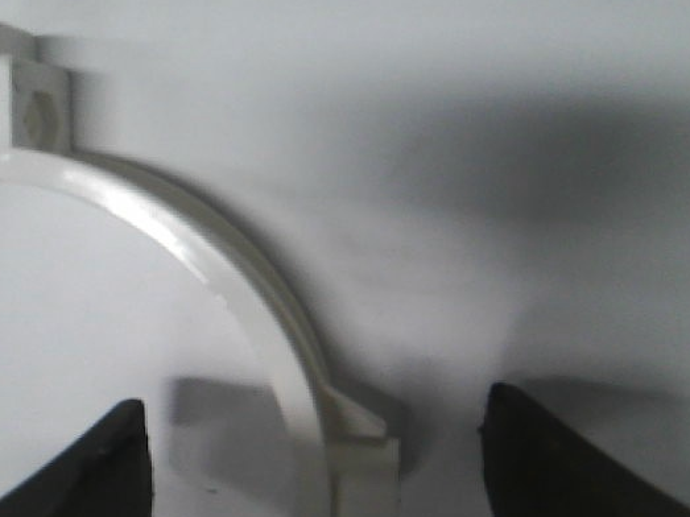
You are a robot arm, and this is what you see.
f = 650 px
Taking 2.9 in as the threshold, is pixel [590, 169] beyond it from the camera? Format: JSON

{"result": true}

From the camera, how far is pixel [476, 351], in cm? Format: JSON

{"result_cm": 12.9}

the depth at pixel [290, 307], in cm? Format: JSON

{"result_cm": 12.4}

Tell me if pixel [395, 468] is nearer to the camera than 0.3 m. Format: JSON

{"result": true}

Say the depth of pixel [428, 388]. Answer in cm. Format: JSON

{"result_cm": 13.0}

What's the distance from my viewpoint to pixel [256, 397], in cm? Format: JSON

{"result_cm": 13.2}

